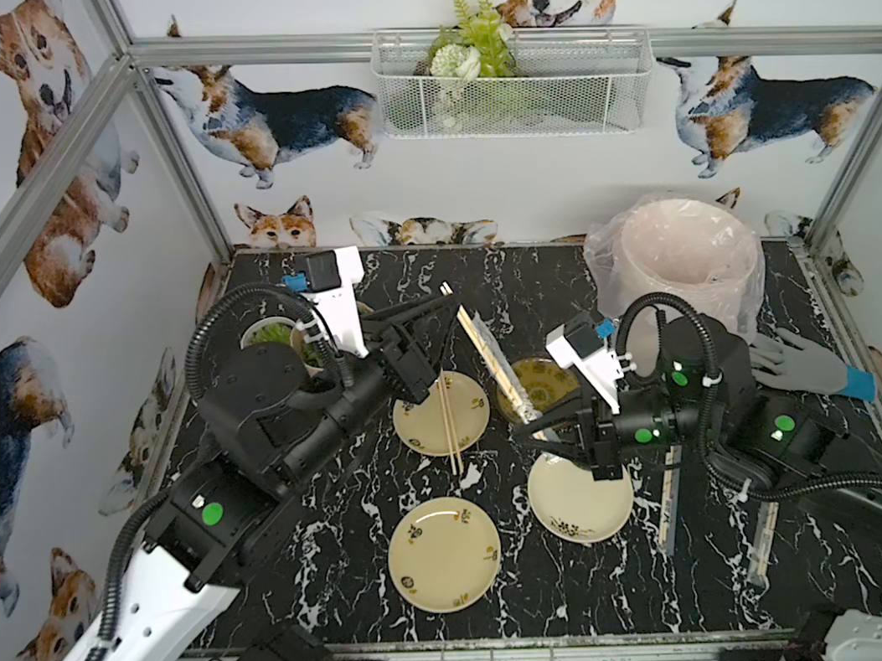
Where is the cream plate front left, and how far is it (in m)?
(442, 549), 0.857 m
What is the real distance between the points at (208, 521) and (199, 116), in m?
0.823
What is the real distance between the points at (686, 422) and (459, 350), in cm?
56.5
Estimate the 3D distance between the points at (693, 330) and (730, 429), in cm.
11.2
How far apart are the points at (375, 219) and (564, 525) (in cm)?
70.0
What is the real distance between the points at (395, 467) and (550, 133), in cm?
55.3
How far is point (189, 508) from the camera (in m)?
0.445
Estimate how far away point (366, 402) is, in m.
0.511
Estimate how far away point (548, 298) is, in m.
1.162
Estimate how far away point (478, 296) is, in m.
1.168
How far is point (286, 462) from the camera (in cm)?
46.8
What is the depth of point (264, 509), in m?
0.449
